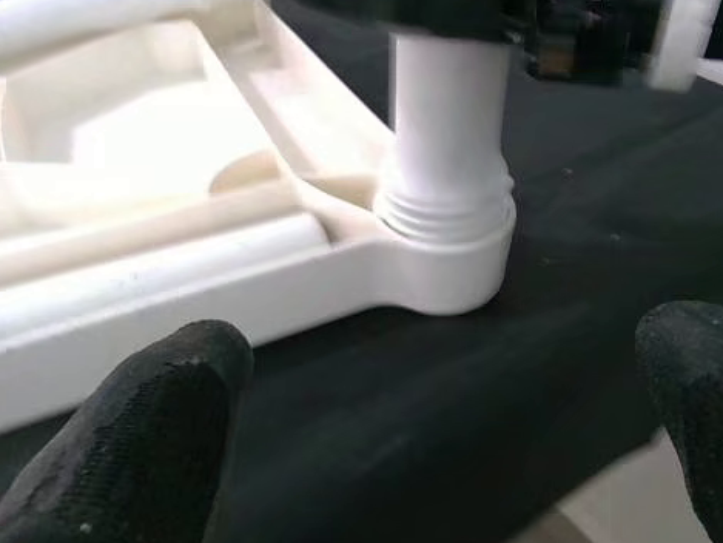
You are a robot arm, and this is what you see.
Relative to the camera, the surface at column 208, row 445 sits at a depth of 3 inches.
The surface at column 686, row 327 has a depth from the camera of 3 inches.
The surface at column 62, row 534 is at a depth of 2 inches.
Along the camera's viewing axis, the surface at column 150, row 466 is 3 inches out.
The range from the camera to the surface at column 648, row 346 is 3 inches.
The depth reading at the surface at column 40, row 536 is 2 inches.
